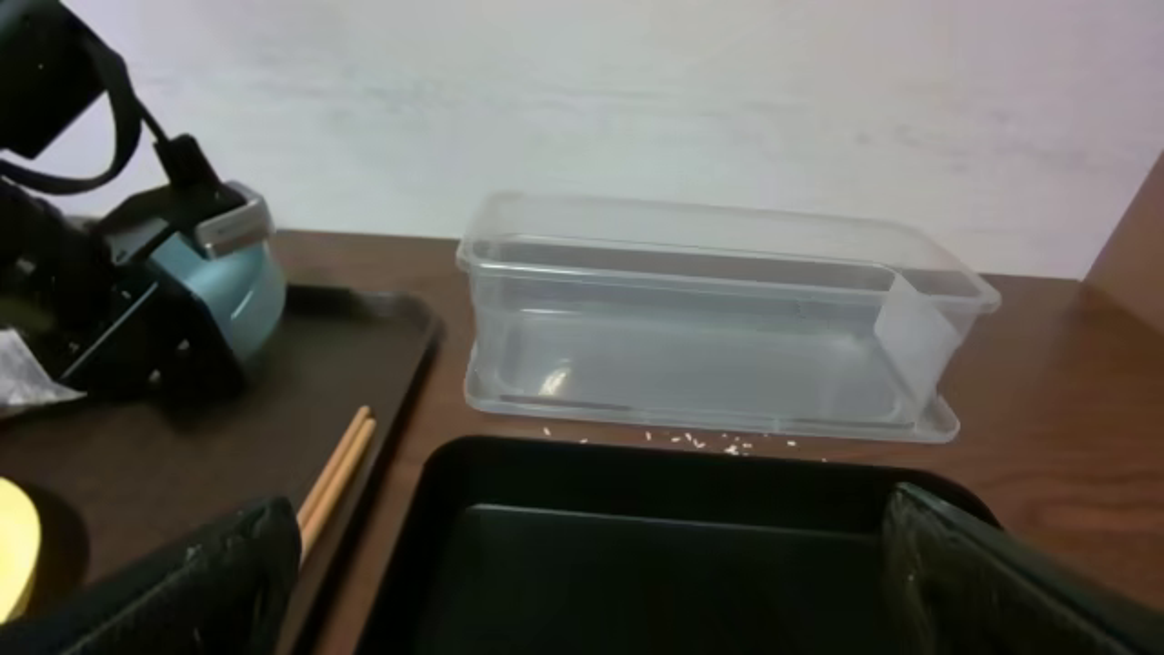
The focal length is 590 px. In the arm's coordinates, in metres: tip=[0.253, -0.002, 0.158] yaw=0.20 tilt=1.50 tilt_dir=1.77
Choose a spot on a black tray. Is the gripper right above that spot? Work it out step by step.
Black tray: pixel (584, 548)
Going straight down, the gripper lands: below the image
Gap right in the image ~ 0.008 m
Gap up in the image ~ 0.137 m
Image right, in the arm's axes = (cos(yaw), sin(yaw)) = (cos(0.20), sin(0.20)) = (0.980, 0.199)
Image up, in the arm's axes = (-sin(yaw), cos(yaw)) = (-0.199, 0.980)
Move = gap right * image right + gap up * image up = 0.008 * (0.980, 0.199) + 0.137 * (-0.199, 0.980) = (-0.019, 0.136) m
Goal = tip + move = (0.253, -0.002) + (-0.019, 0.136) = (0.234, 0.134) m
Distance to move = sqrt((-0.019)**2 + 0.136**2) = 0.137 m
Lined up (within 0.02 m)? 0.137 >= 0.02, so no
